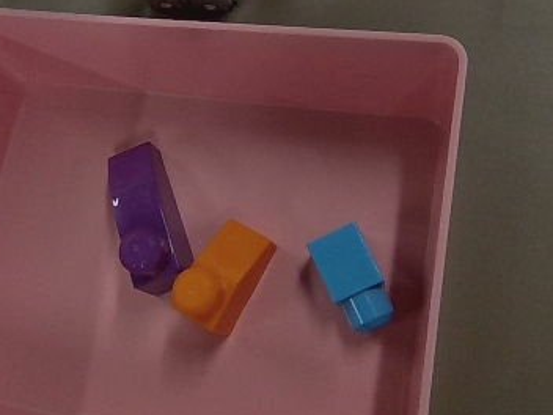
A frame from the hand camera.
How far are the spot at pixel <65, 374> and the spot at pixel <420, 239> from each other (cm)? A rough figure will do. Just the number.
24

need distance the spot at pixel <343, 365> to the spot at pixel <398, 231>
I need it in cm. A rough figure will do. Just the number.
9

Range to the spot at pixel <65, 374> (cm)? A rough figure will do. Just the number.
47

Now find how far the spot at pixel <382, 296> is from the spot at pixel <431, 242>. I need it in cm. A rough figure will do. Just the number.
4

